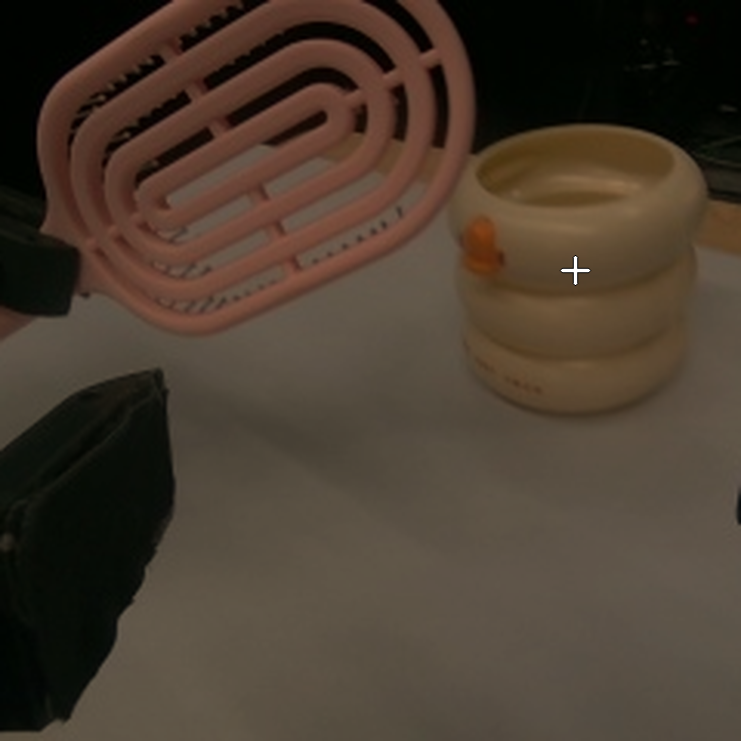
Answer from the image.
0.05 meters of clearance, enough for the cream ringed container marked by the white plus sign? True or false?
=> False
